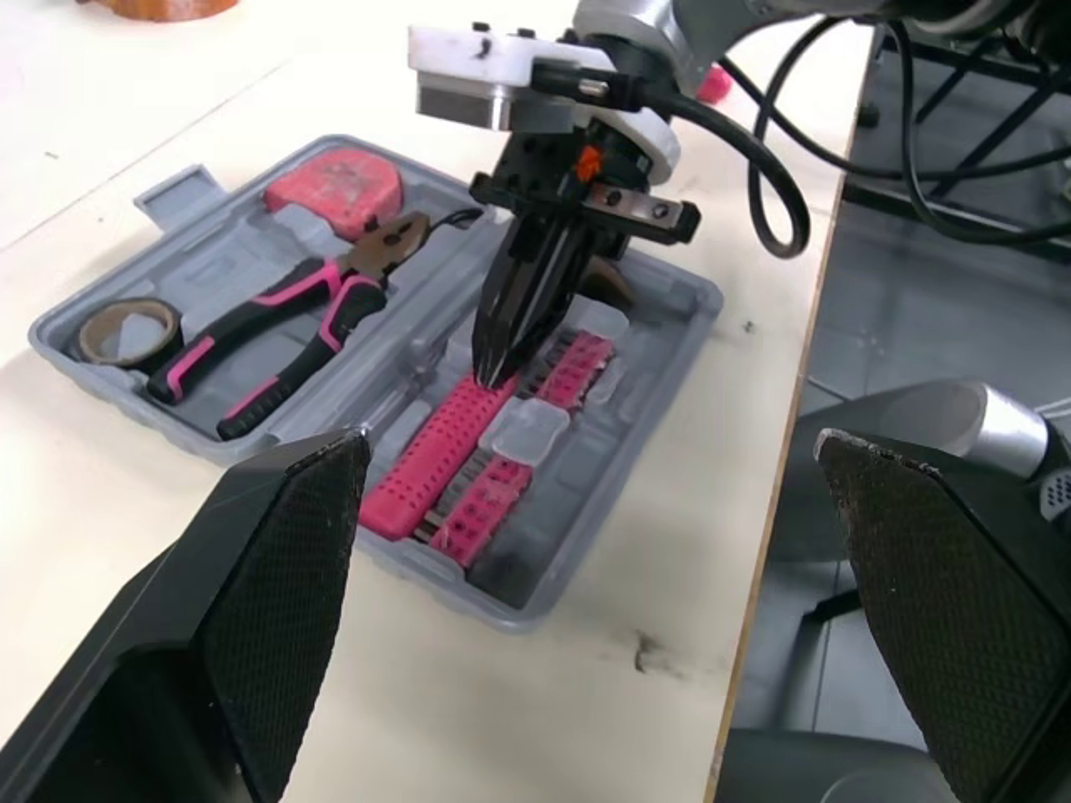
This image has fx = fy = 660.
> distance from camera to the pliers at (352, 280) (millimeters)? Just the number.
307
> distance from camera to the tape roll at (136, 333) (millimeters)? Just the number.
286
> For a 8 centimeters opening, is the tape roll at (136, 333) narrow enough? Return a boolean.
True
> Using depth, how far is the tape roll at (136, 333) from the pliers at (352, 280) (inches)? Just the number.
3.8
